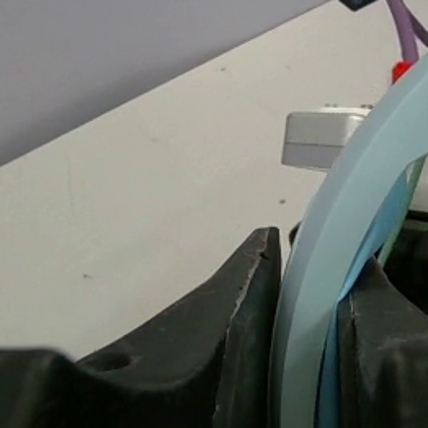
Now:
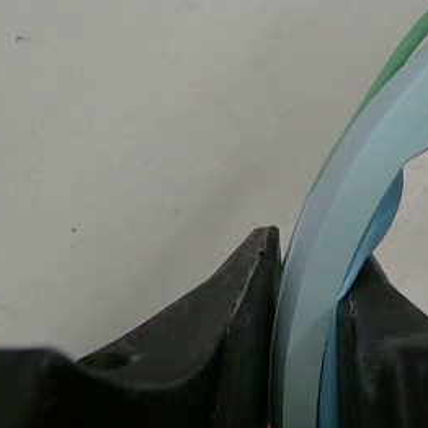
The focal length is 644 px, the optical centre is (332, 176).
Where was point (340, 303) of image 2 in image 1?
on the gripper
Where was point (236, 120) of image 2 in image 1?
hidden
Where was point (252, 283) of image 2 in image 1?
on the gripper
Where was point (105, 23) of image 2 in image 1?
[153, 275]
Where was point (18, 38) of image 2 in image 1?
[85, 276]
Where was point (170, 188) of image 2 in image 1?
hidden
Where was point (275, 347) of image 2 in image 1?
on the gripper
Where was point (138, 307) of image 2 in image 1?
out of view
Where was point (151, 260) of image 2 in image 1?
out of view
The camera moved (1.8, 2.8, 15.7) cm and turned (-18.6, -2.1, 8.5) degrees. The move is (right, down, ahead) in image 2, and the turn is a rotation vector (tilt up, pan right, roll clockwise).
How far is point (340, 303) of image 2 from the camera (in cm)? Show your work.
Same point in image 1: it moves with the camera, so can't triangulate
Depth ≈ 10.1 cm
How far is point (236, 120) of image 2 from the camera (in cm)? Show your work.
Same point in image 1: hidden, so can't triangulate
Depth ≈ 44.5 cm
